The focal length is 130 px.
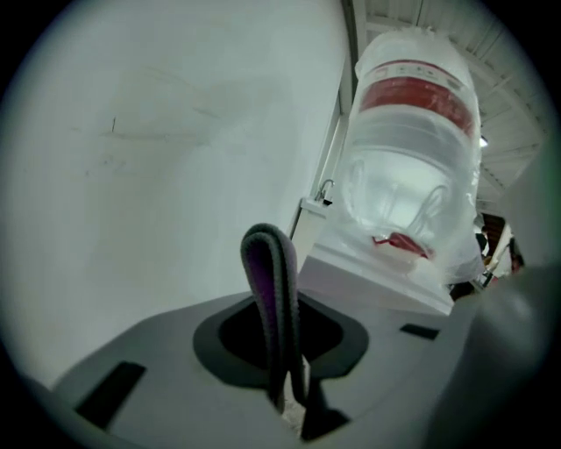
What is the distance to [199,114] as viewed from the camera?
0.588 feet

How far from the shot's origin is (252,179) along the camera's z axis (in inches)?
15.73

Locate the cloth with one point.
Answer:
[271, 297]

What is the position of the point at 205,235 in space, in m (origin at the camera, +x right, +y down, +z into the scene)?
(-0.192, 0.027, 0.311)

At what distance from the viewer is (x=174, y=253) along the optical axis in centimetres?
24.3

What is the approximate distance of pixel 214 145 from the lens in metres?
0.24

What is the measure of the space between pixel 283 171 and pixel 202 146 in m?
0.39

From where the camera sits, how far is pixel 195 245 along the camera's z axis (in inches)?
11.51

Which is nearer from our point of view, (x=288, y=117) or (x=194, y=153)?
(x=194, y=153)

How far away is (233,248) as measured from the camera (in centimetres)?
44.1

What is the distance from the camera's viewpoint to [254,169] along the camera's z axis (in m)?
0.39

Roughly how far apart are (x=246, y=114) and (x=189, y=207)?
0.26 metres

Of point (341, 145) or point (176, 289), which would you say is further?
point (341, 145)

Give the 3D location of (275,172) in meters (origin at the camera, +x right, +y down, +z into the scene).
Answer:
(-0.020, -0.208, 0.505)

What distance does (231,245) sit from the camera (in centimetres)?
42.5

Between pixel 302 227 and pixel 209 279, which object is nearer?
pixel 209 279

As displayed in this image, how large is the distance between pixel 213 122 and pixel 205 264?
1.165 ft

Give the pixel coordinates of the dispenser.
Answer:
[377, 285]

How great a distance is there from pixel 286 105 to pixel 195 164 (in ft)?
1.29
